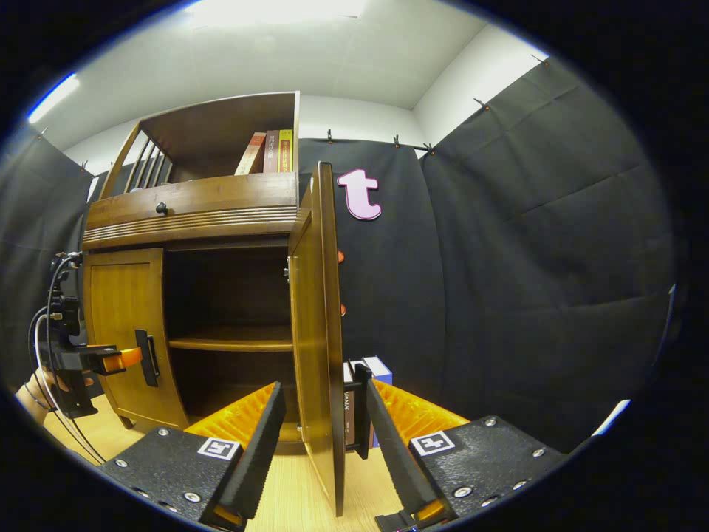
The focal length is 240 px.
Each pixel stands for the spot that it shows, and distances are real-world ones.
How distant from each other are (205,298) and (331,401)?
32.26 inches

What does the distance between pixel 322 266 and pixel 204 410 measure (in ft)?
2.32

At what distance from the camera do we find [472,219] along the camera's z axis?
975 millimetres

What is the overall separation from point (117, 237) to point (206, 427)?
576mm

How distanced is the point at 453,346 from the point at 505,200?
76.3cm

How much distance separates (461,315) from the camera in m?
1.00

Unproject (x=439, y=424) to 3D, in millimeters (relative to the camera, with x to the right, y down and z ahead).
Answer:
(45, 83, 83)

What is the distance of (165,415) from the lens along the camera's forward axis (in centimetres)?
33.7

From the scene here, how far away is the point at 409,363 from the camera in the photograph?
982 mm

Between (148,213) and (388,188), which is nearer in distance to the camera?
(148,213)

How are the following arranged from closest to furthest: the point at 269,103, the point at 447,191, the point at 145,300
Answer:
the point at 145,300, the point at 269,103, the point at 447,191

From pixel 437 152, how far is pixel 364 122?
84.6 centimetres

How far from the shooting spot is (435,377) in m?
0.99

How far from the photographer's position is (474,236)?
0.96 meters

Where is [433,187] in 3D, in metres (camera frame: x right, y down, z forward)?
(0.463, -0.498, 1.228)

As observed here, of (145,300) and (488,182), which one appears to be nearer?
(145,300)

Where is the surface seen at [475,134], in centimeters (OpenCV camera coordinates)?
(61.9, -70.5, 86.9)

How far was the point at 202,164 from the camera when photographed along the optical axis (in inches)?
32.63

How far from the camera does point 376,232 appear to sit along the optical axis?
1.09 meters

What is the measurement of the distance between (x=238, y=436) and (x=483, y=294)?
1.02 metres

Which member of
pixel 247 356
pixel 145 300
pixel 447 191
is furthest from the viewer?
pixel 447 191

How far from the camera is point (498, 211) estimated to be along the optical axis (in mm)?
833

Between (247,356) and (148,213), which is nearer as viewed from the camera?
(148,213)
